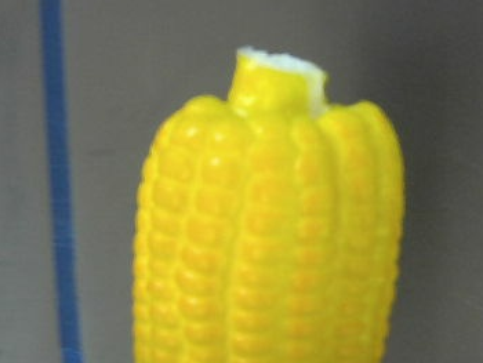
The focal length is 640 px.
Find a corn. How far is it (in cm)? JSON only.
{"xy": [268, 222], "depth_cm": 10.1}
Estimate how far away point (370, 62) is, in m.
0.307
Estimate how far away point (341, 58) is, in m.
0.306
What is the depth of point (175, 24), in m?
0.298
